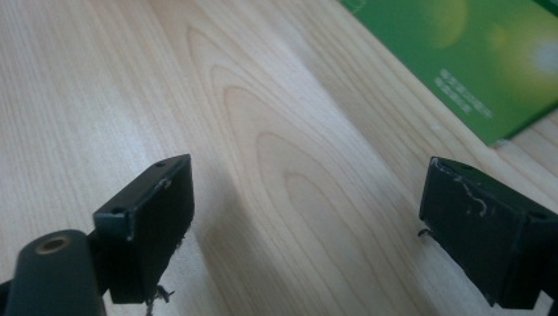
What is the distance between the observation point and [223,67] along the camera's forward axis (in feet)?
0.452

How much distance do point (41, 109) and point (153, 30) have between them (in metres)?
0.066

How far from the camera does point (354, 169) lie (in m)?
0.114

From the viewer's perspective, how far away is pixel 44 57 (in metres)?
0.149

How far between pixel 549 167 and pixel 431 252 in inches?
2.32

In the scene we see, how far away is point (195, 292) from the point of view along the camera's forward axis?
9.9 cm

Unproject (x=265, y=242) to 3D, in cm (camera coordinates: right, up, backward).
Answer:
(-0.5, -3.1, -10.5)

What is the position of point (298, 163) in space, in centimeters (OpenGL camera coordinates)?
(0.8, -0.3, -11.6)

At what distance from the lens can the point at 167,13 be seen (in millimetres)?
155

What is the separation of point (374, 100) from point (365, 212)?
5.0 centimetres

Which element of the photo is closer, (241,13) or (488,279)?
(488,279)

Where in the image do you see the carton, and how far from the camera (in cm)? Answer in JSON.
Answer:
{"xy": [475, 54], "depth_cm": 9.9}

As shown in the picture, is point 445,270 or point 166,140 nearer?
point 445,270

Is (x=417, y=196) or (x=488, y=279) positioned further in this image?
(x=417, y=196)

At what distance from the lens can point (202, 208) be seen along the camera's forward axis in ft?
0.365

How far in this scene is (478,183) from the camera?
2.76 inches

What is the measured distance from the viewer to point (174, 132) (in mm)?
126

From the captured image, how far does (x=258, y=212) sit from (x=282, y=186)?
14mm
